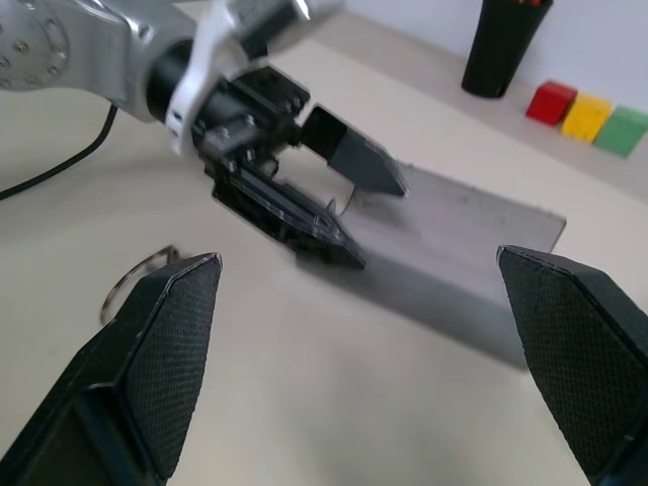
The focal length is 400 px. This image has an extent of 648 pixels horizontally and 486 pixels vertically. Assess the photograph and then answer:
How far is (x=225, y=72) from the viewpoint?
0.191 m

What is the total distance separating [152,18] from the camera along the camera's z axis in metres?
0.199

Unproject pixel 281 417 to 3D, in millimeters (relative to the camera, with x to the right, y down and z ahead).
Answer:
(-19, 84, 192)

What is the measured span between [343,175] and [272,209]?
0.262 ft

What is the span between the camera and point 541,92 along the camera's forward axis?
47.7 centimetres

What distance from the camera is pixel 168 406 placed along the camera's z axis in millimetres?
69

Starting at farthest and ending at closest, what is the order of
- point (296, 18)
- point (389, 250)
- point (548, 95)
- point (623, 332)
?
1. point (548, 95)
2. point (389, 250)
3. point (296, 18)
4. point (623, 332)

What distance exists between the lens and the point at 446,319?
23.2 centimetres

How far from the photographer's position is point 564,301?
0.244ft

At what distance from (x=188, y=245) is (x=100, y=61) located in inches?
4.60

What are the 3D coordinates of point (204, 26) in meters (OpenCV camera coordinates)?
(-0.052, -0.096, 0.176)

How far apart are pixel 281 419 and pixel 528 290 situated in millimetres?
142

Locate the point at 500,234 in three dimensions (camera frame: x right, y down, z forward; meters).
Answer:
(0.115, -0.006, 0.256)

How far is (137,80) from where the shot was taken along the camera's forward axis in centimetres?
20.9

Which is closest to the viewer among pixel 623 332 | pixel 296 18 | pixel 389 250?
pixel 623 332

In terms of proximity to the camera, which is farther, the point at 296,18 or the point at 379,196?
the point at 379,196

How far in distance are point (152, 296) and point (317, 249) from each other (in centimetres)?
11.7

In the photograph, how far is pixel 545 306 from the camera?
0.081 meters

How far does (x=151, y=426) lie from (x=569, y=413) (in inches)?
2.88

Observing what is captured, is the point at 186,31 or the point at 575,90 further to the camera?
the point at 575,90

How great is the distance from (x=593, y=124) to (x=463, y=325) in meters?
0.369

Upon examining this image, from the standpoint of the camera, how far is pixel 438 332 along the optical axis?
235mm

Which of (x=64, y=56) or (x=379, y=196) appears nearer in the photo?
(x=64, y=56)
